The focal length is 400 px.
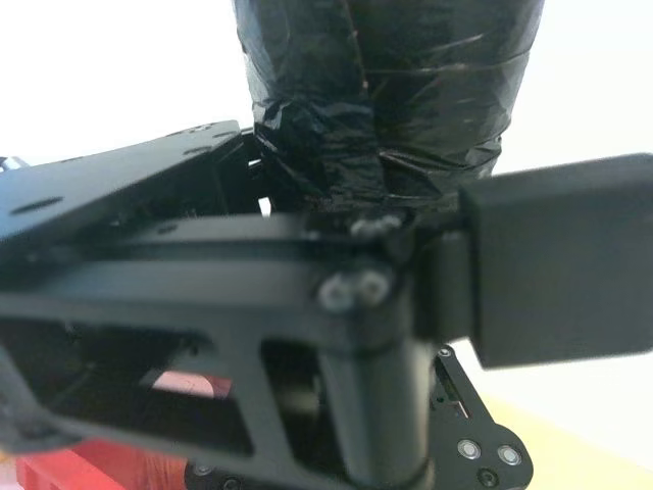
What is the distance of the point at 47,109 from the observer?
53.3 centimetres

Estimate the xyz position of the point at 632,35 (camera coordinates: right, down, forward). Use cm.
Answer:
(19.9, -13.7, 26.0)

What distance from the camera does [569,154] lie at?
0.970 feet

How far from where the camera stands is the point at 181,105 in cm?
43.9

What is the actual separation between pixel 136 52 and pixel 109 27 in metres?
0.047

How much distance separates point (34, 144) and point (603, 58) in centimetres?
67.6

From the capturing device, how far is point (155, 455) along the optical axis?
0.273 m

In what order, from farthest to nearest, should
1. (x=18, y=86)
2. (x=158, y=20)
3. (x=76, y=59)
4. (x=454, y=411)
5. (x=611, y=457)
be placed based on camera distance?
(x=18, y=86) > (x=76, y=59) > (x=158, y=20) > (x=611, y=457) > (x=454, y=411)

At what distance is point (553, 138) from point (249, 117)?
0.909ft

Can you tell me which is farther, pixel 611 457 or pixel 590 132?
pixel 611 457

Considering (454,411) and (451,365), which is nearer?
(454,411)

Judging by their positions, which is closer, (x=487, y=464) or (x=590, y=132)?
(x=487, y=464)

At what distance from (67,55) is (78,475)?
484mm

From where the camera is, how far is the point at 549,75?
0.931ft

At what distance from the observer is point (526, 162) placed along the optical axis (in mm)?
311

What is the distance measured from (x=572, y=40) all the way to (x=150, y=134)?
42.4cm

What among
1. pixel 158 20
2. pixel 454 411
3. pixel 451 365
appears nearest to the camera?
pixel 454 411

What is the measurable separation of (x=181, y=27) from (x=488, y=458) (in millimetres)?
463

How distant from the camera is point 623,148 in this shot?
0.279 metres

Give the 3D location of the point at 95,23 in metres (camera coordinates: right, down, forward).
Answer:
(-0.270, -0.256, 0.460)

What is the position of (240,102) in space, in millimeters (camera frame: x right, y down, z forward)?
(-90, -146, 409)

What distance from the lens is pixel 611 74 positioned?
0.882ft

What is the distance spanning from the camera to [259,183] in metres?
0.116
